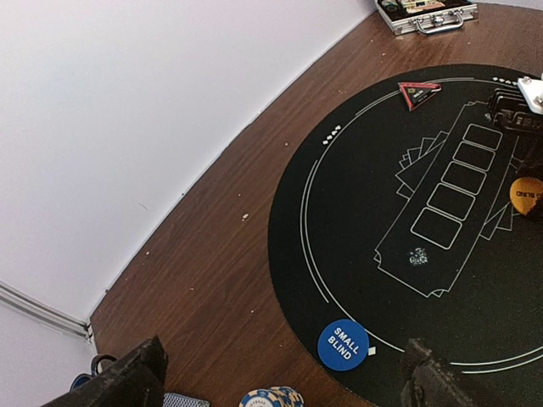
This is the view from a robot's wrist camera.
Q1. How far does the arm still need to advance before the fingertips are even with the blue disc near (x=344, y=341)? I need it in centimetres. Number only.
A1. 11

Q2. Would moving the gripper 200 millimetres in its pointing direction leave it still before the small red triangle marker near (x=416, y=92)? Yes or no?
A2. Yes.

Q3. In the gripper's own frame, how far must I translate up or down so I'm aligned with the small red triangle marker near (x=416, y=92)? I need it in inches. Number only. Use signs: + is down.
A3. -4

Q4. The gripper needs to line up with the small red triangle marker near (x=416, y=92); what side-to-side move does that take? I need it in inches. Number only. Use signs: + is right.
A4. 8

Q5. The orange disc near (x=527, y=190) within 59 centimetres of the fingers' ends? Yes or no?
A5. Yes.

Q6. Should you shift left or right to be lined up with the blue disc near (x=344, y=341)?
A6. right

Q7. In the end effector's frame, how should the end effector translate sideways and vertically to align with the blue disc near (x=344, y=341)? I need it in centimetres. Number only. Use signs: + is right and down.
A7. [6, 12]

